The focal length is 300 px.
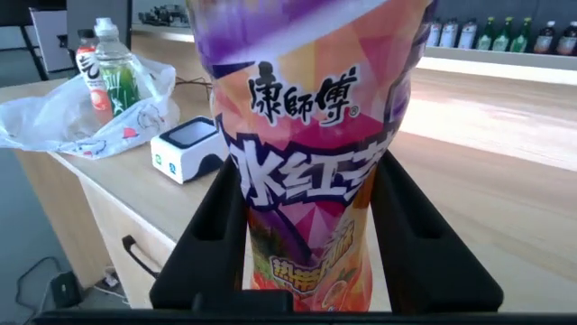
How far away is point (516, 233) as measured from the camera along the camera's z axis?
361 millimetres

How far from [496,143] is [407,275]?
1.898ft

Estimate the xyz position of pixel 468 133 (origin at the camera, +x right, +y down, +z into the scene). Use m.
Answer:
(0.342, -0.060, 0.553)

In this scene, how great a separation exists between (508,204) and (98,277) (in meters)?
1.520

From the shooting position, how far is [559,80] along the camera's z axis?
15.08 inches

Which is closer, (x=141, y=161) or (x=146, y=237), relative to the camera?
(x=146, y=237)

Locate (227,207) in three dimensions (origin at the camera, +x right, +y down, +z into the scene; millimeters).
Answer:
(-18, 13, 92)

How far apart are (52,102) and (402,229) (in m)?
0.813

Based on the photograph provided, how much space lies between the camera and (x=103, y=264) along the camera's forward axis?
1316 millimetres

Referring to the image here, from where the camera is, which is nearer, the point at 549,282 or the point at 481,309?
the point at 481,309

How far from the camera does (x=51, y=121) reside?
0.638 m

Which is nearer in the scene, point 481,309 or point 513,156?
point 481,309

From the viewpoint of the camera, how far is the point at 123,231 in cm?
48.3

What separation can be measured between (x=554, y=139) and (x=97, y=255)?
156.2 centimetres

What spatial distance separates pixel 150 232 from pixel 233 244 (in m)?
0.356

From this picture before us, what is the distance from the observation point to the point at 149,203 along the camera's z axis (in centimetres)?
42.8

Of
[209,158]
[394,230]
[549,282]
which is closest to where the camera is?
[394,230]

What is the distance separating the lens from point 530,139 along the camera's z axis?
0.495 metres

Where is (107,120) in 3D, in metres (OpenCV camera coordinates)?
(-0.422, -0.105, 0.696)

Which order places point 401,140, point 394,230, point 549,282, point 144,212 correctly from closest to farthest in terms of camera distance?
point 394,230 → point 549,282 → point 144,212 → point 401,140

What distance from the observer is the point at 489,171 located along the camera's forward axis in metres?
0.484

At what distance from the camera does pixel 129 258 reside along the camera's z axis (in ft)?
1.785

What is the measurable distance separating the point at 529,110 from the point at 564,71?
110 millimetres
